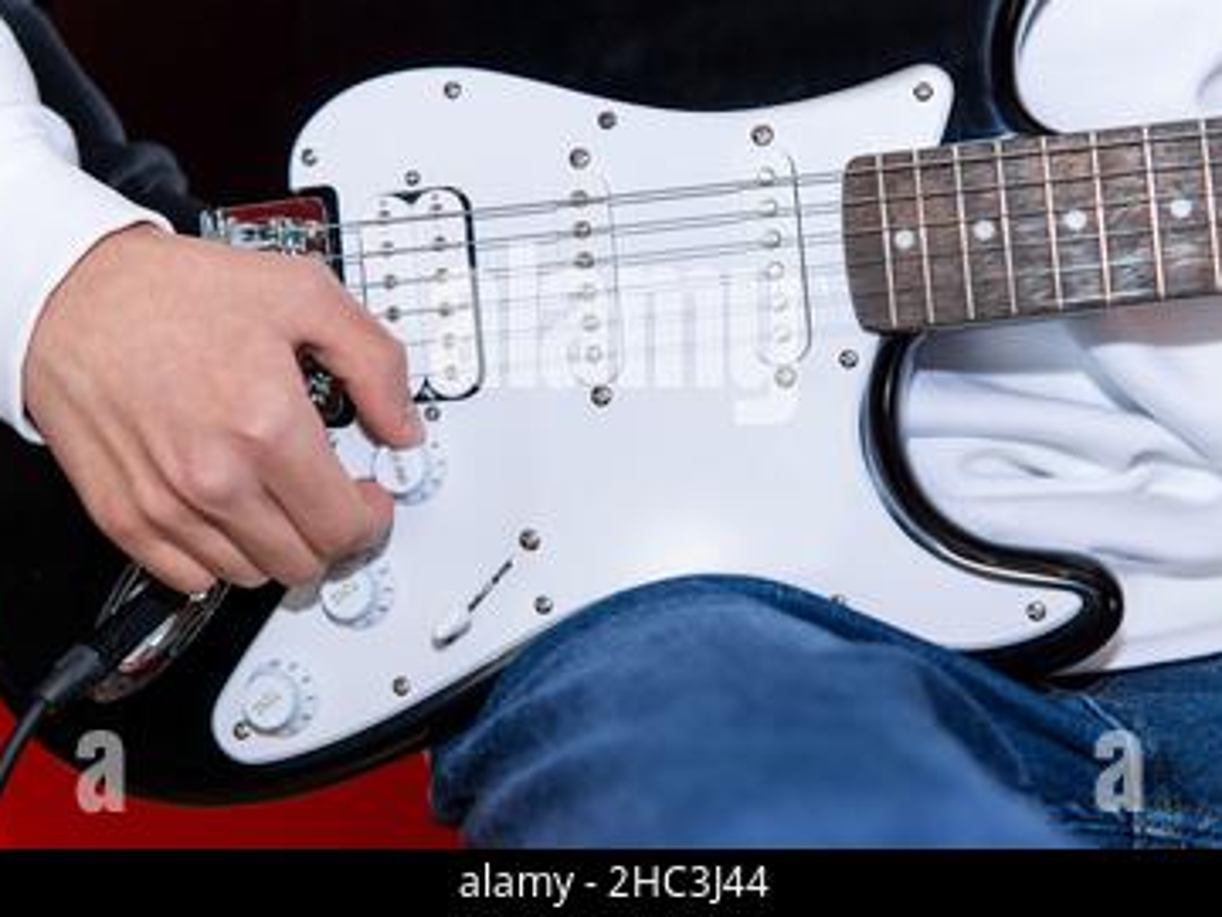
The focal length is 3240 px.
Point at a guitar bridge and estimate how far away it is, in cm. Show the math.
Pixel: (293, 242)
Opposite edges: (266, 202), (347, 422)
Size in the image = √((347 − 266)² + (422 − 202)²) = 234 px
Real size ≈ 7.5 cm
Distance = focal length × real size ÷ size in the image = 3240 × 7.5 ÷ 234 = 103.8 cm
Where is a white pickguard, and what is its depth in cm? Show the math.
Pixel: (650, 422)
Opposite edges: (249, 762), (914, 69)
Size in the image = √((914 − 249)² + (762 − 69)²) = 960 px
Real size ≈ 30.2 cm
Distance = focal length × real size ÷ size in the image = 3240 × 30.2 ÷ 960 = 101.9 cm
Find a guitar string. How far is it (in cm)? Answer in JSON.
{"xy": [999, 276], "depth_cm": 98.7}
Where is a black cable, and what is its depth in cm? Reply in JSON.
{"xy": [69, 691], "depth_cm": 101.7}
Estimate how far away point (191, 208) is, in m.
1.043
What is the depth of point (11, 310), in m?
0.984
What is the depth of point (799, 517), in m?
1.001
